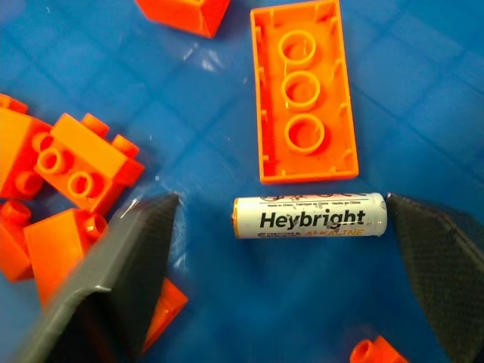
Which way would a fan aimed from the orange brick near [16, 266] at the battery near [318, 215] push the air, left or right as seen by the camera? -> right
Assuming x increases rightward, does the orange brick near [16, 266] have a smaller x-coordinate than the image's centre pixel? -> yes
